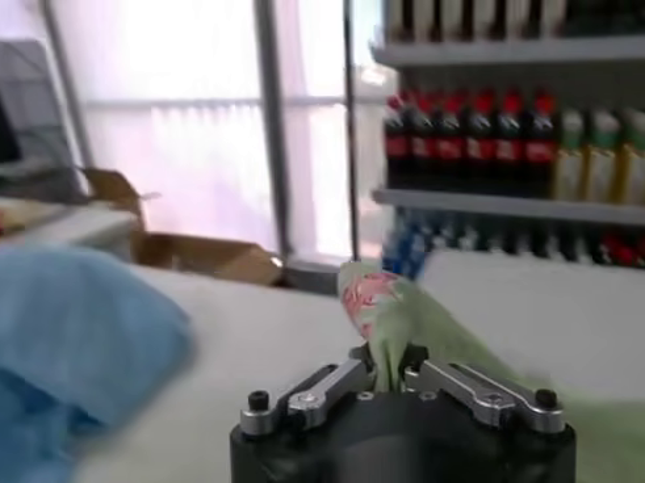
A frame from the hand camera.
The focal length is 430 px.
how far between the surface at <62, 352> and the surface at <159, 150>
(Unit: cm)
210.5 centimeters
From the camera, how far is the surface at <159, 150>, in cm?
229.9 centimeters
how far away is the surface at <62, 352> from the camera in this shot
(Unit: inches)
14.3 inches
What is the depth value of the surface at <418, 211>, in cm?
138.4 centimeters
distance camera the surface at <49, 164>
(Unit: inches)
96.8 inches
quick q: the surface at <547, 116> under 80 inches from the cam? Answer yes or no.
Yes
